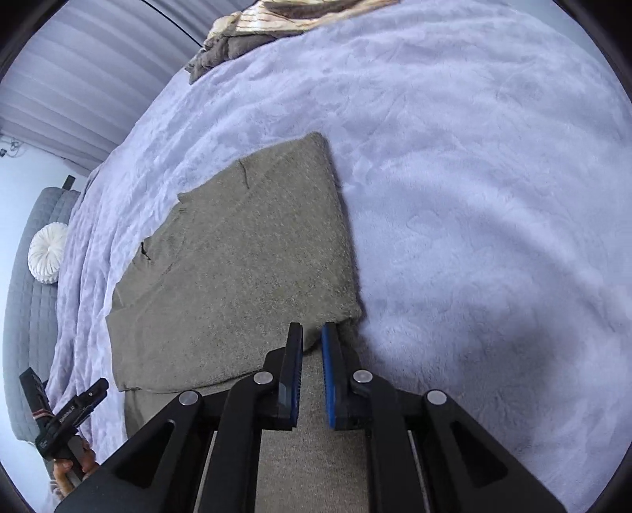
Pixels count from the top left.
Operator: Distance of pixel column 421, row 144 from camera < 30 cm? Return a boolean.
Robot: true
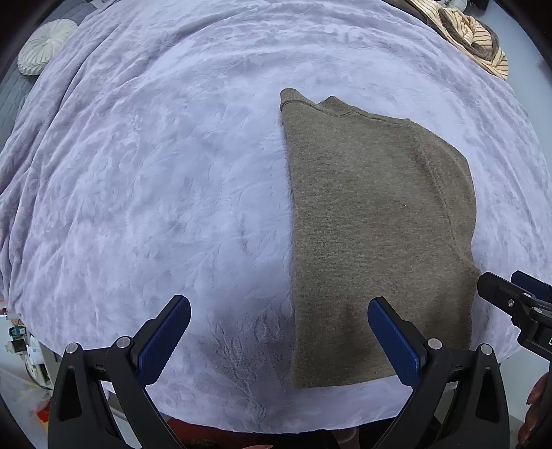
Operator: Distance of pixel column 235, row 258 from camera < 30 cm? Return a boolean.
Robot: true
